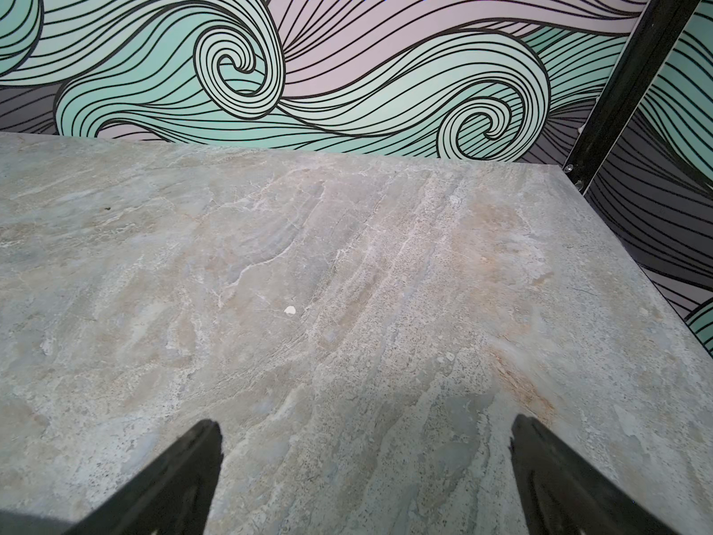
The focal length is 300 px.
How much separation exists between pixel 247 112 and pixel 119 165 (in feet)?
0.541

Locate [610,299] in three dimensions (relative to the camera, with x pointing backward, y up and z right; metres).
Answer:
(-0.252, -0.025, 0.213)

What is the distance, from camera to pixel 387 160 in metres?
0.380

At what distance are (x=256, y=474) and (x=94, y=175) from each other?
357mm

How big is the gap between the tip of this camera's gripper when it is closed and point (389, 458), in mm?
88

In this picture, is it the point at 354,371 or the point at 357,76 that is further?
the point at 357,76

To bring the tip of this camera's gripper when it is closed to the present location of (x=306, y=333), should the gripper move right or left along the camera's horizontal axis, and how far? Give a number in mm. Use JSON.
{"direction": "left", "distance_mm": 36}

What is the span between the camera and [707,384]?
0.681 feet

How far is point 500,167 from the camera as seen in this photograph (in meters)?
0.380

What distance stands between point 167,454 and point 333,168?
326 mm

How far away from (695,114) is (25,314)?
628 millimetres

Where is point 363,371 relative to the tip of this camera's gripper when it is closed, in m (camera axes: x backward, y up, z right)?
(-0.102, -0.014, 0.004)

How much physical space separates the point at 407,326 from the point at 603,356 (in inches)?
5.51

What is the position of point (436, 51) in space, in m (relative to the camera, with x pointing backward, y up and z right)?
(-0.358, 0.242, 0.095)

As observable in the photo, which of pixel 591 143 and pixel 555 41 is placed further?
pixel 591 143

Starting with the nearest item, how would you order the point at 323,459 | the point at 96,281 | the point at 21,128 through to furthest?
the point at 323,459
the point at 96,281
the point at 21,128

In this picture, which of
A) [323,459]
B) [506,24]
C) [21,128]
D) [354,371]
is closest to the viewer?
[323,459]

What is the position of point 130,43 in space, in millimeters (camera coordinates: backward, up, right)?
(-354, 249, -271)

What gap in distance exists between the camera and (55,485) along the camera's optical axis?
0.146 metres

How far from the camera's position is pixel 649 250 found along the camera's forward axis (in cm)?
36.7

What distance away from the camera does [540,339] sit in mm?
222

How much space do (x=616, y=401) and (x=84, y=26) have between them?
61.0 cm

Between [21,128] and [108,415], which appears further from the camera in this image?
[21,128]

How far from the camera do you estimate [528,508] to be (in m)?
0.090

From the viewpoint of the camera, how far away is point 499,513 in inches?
6.04

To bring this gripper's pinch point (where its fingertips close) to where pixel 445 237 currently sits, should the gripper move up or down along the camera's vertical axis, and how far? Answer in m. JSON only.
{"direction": "up", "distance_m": 0.077}

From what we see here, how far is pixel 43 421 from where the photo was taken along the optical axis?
0.166 meters
